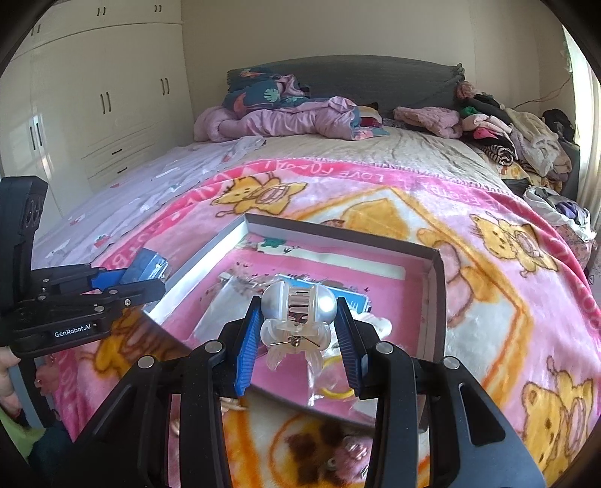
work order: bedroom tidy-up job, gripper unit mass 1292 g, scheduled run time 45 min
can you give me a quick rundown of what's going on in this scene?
a black gripper with blue pads on its fingers is held over a bed, around a clear plastic item above a shallow pink-bottomed box of small things. the bed has a pink and yellow blanket with cartoon animals on it, with rumpled bedding and piles of clothes further back. white cabinets line the left side, and part of another device labelled genrobot is in view there too.
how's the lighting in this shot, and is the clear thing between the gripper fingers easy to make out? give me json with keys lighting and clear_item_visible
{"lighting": "bright indoor light, with a pale curtain at the right edge", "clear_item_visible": true}
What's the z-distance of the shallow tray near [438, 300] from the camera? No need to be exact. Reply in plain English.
The shallow tray near [438, 300] is at a depth of 21 cm.
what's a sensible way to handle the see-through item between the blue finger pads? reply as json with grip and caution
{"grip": "close the pads gently and evenly on both sides", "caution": "it looks like clear plastic, so avoid squeezing hard and lift it slowly"}
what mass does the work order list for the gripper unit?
1292 g
